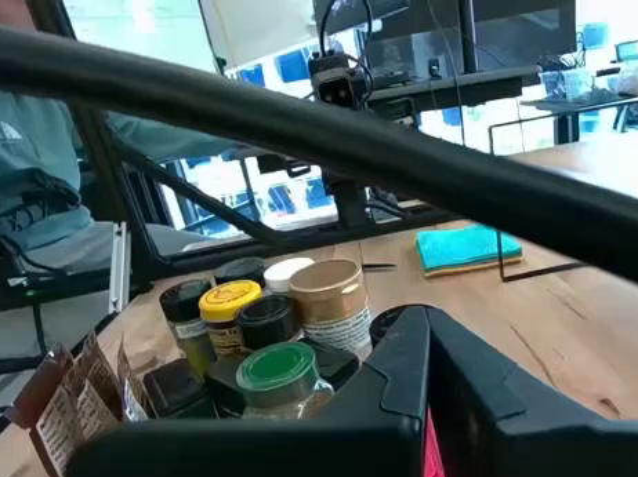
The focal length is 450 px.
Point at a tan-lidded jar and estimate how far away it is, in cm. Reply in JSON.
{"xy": [327, 290], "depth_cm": 33.6}
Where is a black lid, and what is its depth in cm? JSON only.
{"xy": [180, 297], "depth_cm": 37.6}
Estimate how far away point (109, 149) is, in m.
0.687
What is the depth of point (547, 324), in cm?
42.7
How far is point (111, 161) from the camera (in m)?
0.691
